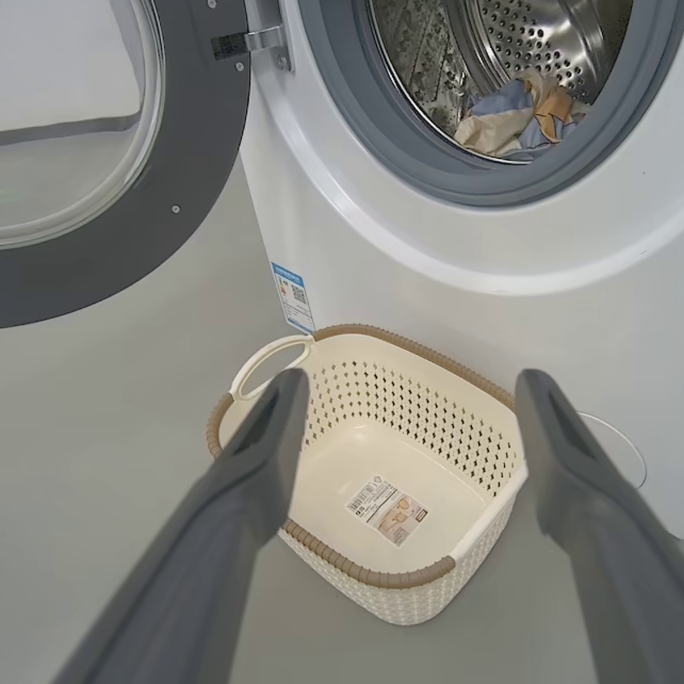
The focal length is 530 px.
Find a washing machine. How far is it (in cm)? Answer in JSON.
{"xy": [4, 80], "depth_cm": 35.2}
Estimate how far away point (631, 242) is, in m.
0.364
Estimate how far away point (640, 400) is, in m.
0.415
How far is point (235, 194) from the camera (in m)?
1.140
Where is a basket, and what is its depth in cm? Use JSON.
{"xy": [411, 472], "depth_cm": 56.7}
